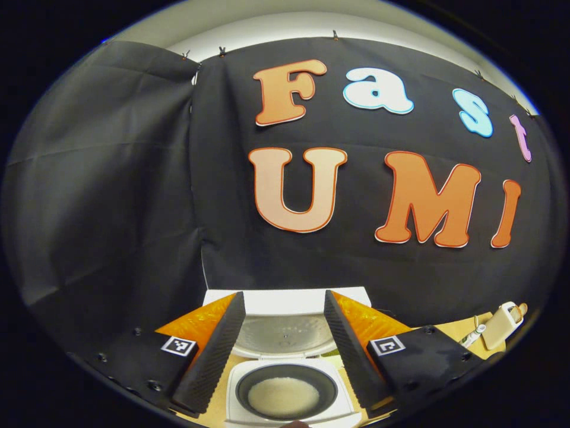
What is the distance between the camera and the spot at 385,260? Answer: 53.2 cm
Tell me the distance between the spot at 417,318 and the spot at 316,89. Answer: 102.3 cm
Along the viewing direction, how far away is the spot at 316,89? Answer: 51.1 cm
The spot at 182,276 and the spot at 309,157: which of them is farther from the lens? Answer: the spot at 182,276
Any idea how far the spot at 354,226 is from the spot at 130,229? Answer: 72.3 cm
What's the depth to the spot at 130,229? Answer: 46.5 cm
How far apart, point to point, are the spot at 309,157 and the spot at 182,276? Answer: 74.1 cm
